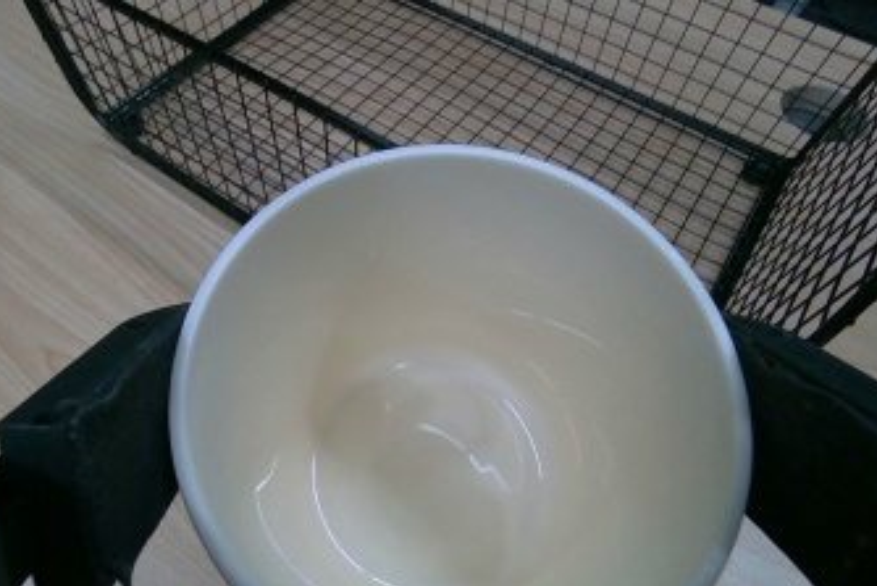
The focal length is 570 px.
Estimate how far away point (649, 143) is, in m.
0.316
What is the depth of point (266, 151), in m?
0.307
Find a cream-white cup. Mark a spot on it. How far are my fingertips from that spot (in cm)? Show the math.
Where the fingertips would meet: pixel (440, 348), depth ≈ 11.2 cm
Cream-white cup: pixel (421, 271), depth ≈ 10.2 cm
Forward = object depth − fingertip depth = 10.2 − 11.2 = -1.0 cm
Right of the fingertips ≈ -0.4 cm
Down from the fingertips ≈ -1.4 cm
Total distance = √(forward² + right² + down²) = √((-1.0)² + (-0.4)² + (-1.4)²) = 1.8 cm
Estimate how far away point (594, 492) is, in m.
0.094
